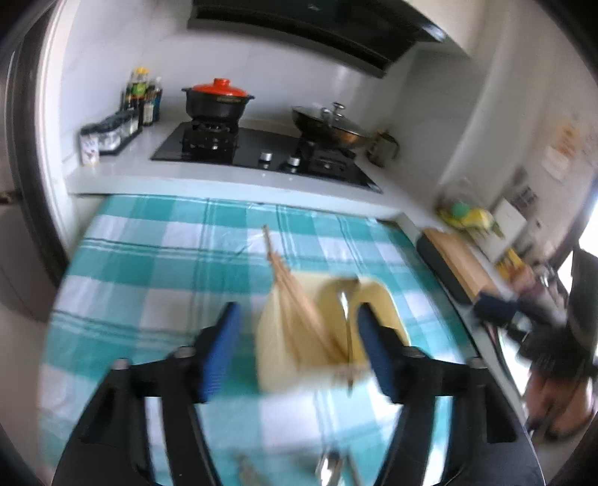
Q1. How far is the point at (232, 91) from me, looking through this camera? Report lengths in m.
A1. 0.583 m

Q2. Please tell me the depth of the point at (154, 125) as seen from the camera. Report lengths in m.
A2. 0.703 m

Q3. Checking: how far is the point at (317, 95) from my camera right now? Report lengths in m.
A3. 0.903 m

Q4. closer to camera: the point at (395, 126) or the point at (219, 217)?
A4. the point at (219, 217)

